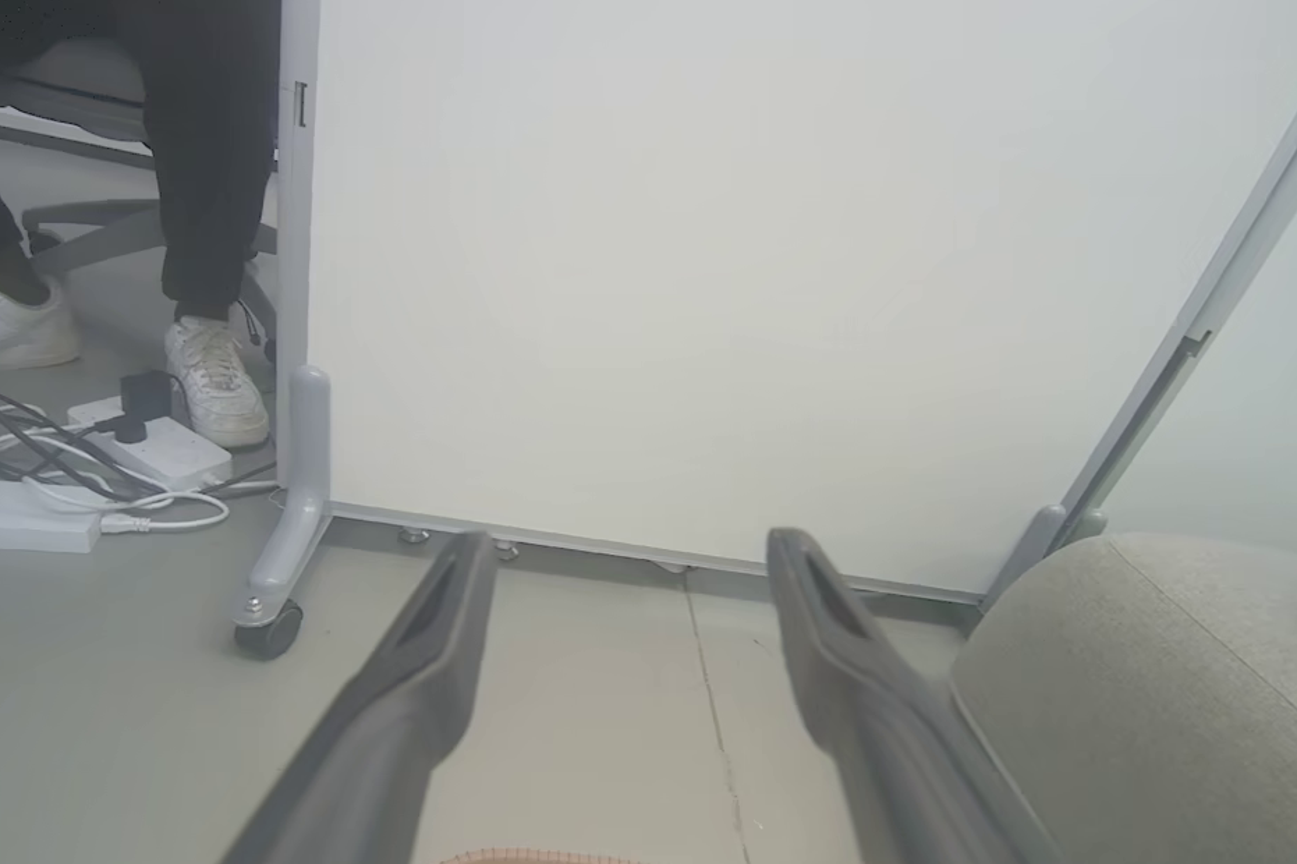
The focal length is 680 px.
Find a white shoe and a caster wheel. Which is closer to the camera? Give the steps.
White shoe: pixel (224, 403), depth ≈ 92.9 cm
Caster wheel: pixel (261, 640), depth ≈ 62.1 cm
Comparison: 62.1 < 92.9
Closer to the camera: caster wheel
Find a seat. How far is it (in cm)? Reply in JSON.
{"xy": [75, 85], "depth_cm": 84.4}
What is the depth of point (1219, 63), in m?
0.626
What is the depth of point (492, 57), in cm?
55.6
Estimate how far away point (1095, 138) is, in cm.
64.9
